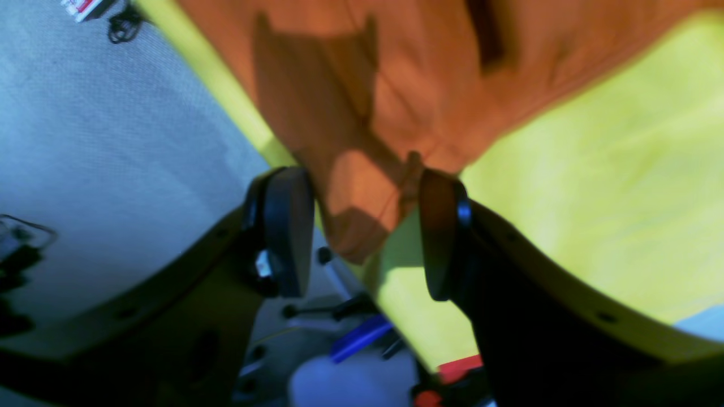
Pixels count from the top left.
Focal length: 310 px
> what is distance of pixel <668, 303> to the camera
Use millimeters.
224mm
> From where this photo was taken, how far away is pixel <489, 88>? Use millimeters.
113mm
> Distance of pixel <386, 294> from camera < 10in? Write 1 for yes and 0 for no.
1
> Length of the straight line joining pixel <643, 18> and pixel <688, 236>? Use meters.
0.153m
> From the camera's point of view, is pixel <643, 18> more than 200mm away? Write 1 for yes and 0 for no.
0
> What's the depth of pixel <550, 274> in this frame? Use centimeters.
6.4cm
